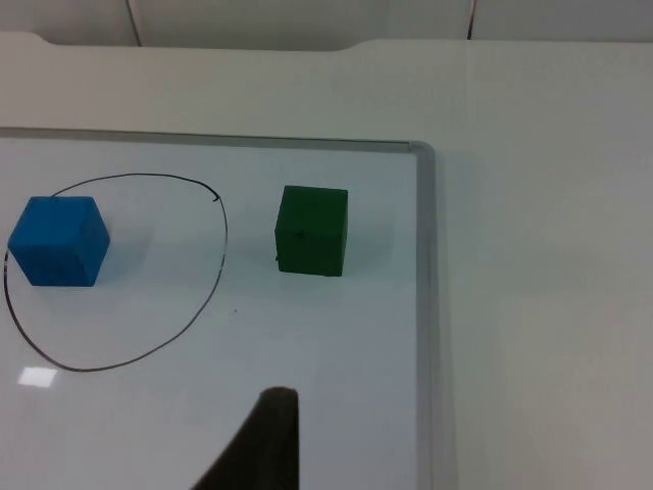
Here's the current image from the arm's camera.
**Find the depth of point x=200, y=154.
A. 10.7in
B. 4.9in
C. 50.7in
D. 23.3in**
D. 23.3in

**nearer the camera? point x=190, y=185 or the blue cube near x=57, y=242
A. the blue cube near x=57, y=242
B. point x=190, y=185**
A. the blue cube near x=57, y=242

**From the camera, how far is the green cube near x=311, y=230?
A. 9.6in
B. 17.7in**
B. 17.7in

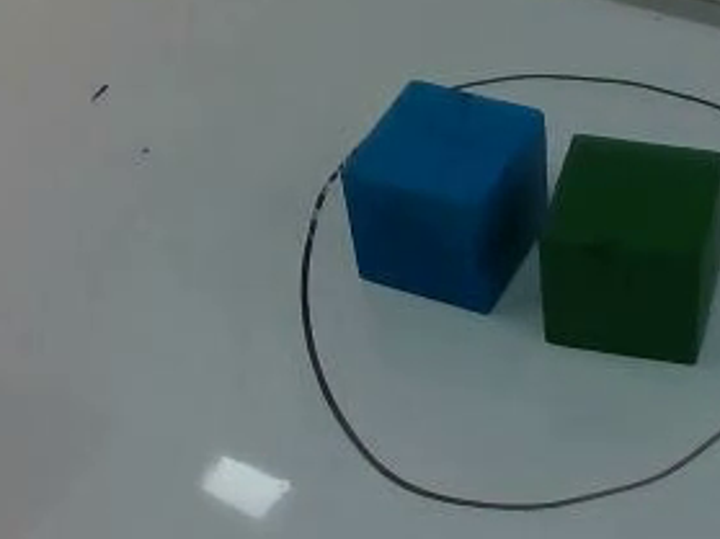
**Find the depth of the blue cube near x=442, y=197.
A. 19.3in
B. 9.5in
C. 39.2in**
A. 19.3in

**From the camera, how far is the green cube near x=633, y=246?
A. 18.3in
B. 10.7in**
A. 18.3in

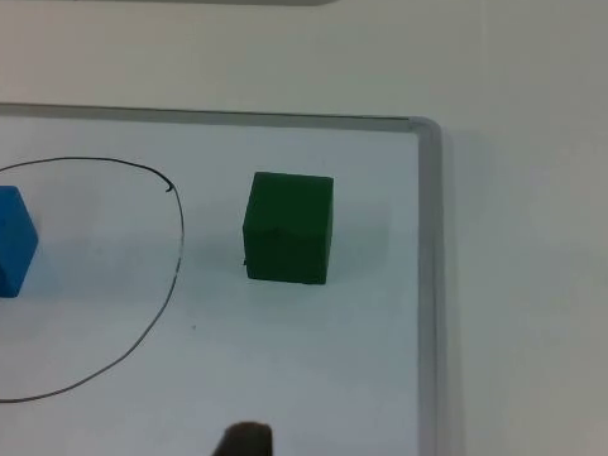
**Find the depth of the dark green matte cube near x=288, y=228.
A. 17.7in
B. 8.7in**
A. 17.7in

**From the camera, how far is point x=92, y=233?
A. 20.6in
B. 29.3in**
A. 20.6in

